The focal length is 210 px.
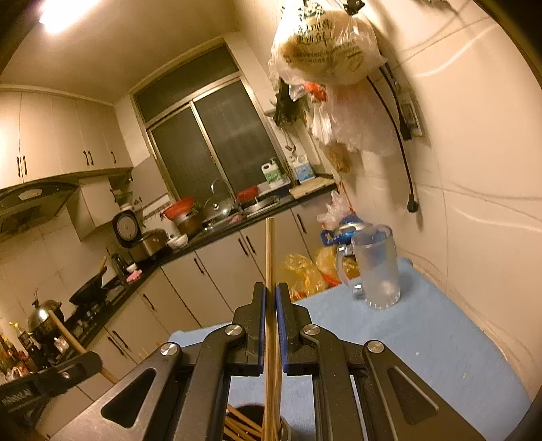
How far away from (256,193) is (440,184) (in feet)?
5.248

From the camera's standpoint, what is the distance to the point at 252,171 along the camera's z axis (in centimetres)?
187.8

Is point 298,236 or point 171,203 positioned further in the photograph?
point 171,203

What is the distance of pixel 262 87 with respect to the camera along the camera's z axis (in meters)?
1.544

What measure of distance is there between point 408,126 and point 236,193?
5.554 ft

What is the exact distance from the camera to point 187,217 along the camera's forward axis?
1.680m

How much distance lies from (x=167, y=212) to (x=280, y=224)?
101.5 cm

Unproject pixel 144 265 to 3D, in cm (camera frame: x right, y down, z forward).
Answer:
(-96.5, 24.3, 142.4)

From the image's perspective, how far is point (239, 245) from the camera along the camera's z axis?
140.5 centimetres

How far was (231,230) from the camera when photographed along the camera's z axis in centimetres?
137.8

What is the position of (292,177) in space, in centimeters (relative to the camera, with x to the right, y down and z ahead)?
(21.6, -48.1, 170.5)

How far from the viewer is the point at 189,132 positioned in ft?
5.713

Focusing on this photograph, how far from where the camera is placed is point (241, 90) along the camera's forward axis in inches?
64.10

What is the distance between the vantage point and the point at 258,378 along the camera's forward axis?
319 millimetres

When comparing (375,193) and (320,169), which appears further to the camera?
(320,169)

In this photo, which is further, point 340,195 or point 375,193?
point 340,195

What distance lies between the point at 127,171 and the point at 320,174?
184.3 centimetres
